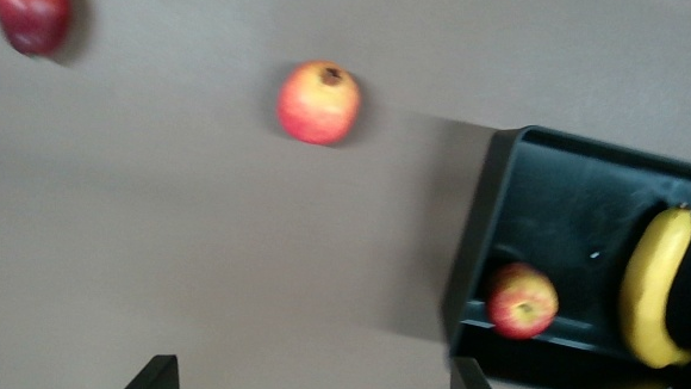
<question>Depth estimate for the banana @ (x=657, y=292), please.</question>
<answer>47.8 cm</answer>
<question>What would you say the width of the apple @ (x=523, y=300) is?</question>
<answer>7.2 cm</answer>
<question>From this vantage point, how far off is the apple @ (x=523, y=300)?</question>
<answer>45.8 cm</answer>
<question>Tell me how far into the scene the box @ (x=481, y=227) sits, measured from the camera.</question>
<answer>43.0 cm</answer>
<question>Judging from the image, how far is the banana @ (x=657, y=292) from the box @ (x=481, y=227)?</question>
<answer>21.6 cm</answer>
